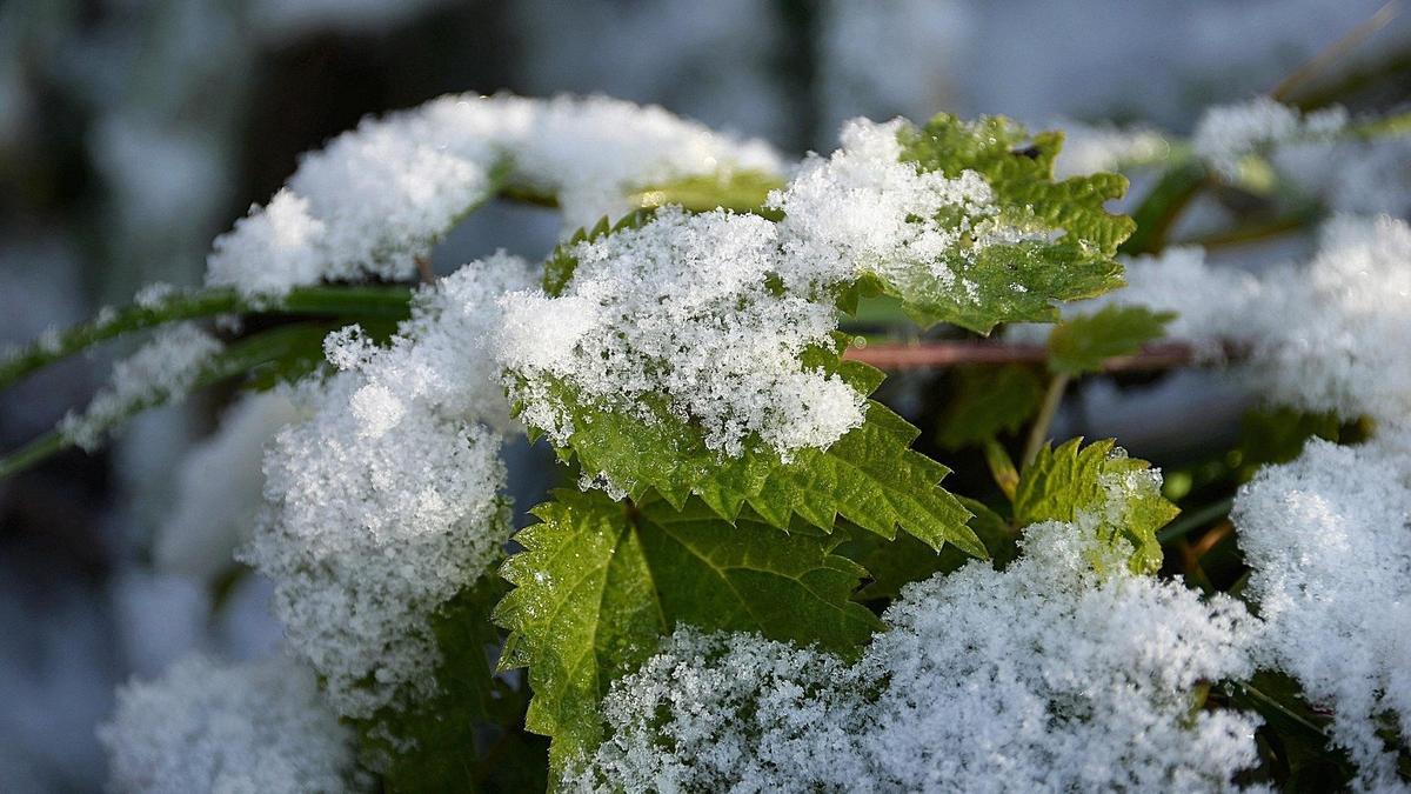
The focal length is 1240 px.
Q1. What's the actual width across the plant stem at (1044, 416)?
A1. 0.2 cm

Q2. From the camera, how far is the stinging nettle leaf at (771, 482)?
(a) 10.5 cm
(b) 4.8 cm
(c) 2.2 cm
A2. (a) 10.5 cm

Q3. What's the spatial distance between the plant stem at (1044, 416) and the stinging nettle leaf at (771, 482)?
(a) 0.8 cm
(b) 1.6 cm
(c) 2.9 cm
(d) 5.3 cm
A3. (d) 5.3 cm

